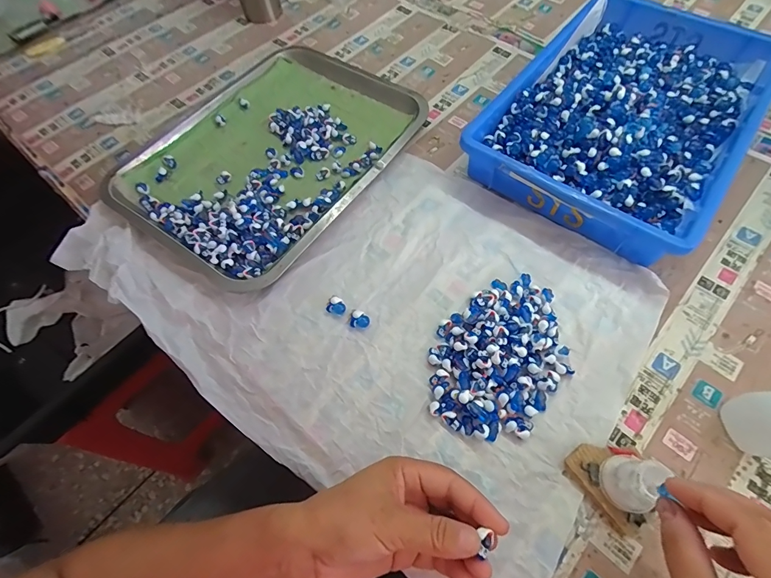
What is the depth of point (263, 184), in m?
0.46
